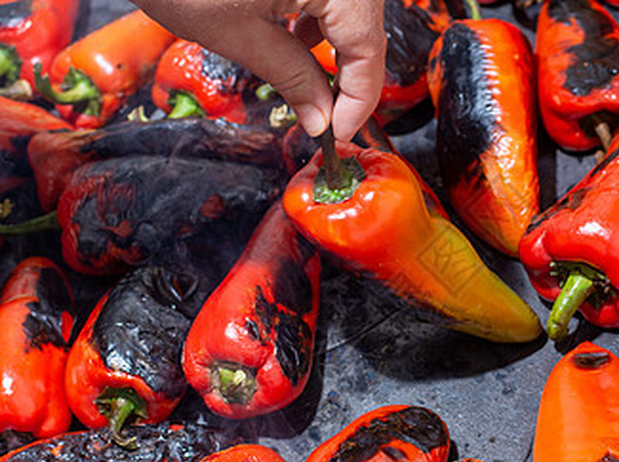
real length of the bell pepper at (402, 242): 0.12 meters
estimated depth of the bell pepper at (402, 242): 0.52 meters
